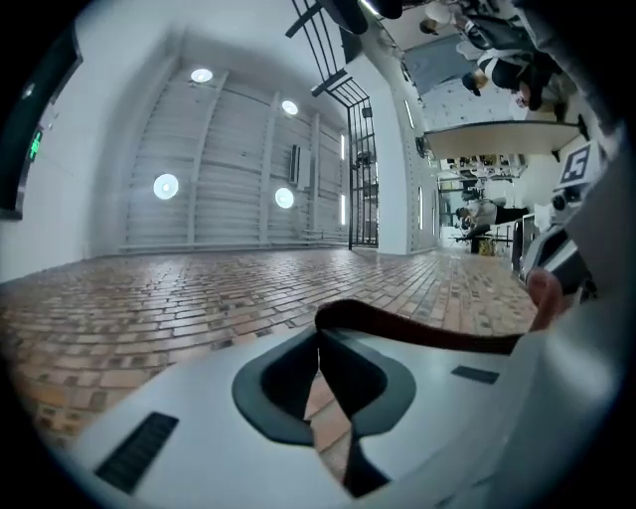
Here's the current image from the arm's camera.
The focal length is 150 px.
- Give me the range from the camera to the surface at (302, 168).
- The camera is 5.05 metres from the surface at (302, 168).
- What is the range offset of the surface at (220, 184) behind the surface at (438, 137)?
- The surface at (220, 184) is 2.41 metres farther back.
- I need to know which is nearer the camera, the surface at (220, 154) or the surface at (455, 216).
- The surface at (220, 154) is the nearer one.
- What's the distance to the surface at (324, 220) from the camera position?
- 5.86 metres from the camera.
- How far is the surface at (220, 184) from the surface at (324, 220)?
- roughly 3.82 metres
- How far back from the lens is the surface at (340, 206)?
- Depth: 6.43 metres.
